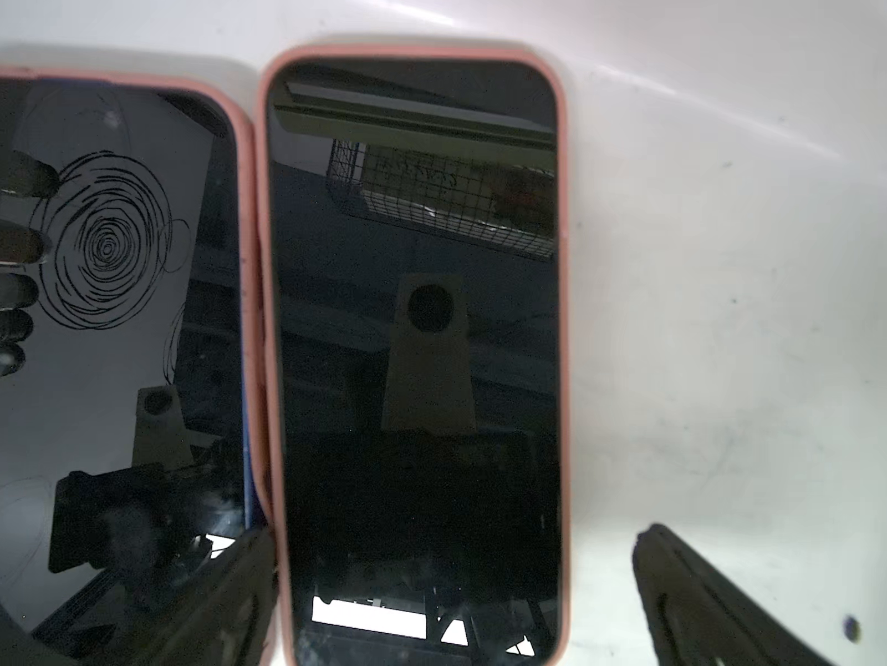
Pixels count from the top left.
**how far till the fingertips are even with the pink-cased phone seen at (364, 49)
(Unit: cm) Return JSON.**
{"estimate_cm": 4.9}

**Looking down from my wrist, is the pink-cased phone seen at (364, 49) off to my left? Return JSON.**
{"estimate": true}

